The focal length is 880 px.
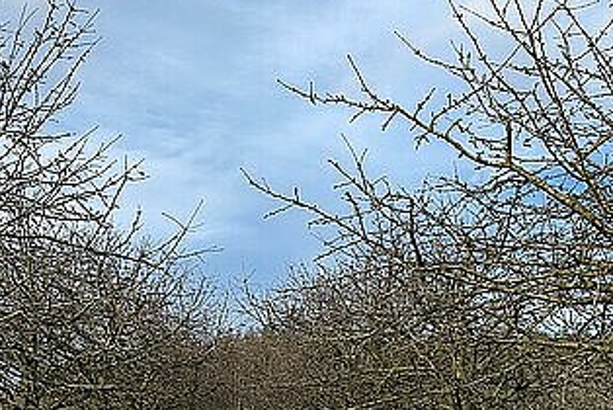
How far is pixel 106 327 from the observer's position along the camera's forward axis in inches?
440

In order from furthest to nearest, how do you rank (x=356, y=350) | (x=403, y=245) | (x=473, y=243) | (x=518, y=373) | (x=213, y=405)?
(x=213, y=405) > (x=356, y=350) > (x=518, y=373) > (x=403, y=245) > (x=473, y=243)

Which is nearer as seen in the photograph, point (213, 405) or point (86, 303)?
point (86, 303)

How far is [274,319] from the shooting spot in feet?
93.3

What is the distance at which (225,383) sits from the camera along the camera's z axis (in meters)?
37.6

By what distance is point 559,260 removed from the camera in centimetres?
718

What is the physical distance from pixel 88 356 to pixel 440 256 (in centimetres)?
356

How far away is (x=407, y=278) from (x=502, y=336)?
1.32 metres

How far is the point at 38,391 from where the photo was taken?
9135 mm

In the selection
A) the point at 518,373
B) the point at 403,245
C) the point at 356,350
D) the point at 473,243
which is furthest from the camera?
the point at 356,350

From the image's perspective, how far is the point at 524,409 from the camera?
15947mm

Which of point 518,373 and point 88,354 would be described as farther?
point 518,373

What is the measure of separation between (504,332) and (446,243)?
1.59 m

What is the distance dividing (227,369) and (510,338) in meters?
31.6

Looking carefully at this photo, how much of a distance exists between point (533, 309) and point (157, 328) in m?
12.4

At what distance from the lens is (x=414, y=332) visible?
9.19 metres

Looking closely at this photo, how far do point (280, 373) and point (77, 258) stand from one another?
82.6 ft

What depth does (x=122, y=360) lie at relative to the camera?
9807 mm

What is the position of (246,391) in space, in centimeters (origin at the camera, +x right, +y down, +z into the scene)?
(-259, 809, 3812)

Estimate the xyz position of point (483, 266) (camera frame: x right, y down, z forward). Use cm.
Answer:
(141, 49, 714)

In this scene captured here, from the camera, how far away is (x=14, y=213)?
250 inches

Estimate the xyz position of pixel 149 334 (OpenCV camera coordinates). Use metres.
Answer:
(-3.10, 2.56, 17.23)

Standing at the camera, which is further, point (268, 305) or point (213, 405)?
point (213, 405)
